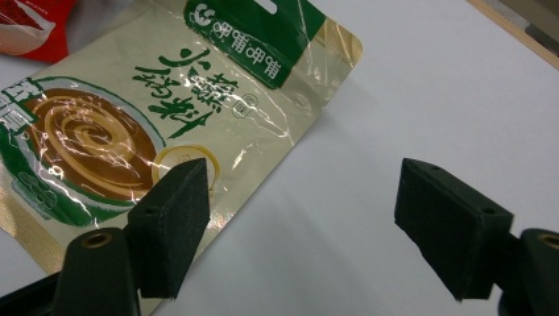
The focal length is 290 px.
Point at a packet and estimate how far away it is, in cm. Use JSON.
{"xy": [206, 82], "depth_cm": 15.9}
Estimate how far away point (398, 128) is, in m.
0.186
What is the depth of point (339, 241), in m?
0.138
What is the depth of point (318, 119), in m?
0.174
